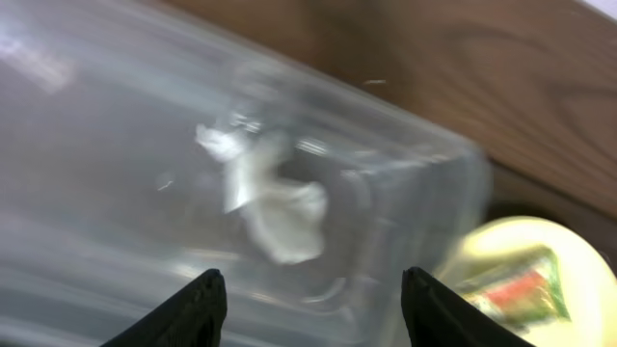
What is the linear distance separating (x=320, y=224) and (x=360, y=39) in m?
0.151

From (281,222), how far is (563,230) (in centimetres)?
22.3

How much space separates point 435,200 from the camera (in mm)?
250

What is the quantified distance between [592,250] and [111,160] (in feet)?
1.213

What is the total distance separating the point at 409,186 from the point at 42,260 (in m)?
0.258

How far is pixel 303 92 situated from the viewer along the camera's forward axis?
0.240 metres

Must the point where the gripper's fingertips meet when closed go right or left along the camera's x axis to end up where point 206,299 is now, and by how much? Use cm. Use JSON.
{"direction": "left", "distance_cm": 2.6}

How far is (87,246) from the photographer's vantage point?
203mm

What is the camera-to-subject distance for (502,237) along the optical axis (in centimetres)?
23.9

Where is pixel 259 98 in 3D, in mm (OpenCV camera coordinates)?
(-38, -56, 232)

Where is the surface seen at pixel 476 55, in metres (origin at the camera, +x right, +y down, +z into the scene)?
(0.145, -0.104, 0.272)

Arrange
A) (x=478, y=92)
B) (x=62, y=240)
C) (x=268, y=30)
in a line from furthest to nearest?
(x=478, y=92) → (x=268, y=30) → (x=62, y=240)

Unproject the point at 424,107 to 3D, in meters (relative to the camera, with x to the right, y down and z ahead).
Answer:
(0.094, -0.055, 0.258)

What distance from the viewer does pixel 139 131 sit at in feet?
0.704

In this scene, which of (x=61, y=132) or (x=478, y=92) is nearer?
(x=61, y=132)

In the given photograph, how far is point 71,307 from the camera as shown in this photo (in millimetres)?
199

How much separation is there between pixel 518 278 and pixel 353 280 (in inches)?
5.19

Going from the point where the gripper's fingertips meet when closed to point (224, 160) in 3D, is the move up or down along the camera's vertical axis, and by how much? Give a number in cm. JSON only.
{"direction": "up", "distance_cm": 4.3}

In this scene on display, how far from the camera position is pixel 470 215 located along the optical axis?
25.5 centimetres

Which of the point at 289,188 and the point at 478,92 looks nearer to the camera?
the point at 289,188

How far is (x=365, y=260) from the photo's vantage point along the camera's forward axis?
23.5 centimetres

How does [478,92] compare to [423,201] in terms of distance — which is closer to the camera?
[423,201]

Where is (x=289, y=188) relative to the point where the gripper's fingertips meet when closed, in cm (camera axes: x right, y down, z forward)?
(-1.4, -2.3, 12.9)

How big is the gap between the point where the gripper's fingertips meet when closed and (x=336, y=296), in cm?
14.7

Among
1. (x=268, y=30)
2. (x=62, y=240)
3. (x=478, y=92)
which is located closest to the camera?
(x=62, y=240)

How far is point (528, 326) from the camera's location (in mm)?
248

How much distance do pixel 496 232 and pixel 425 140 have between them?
88 mm
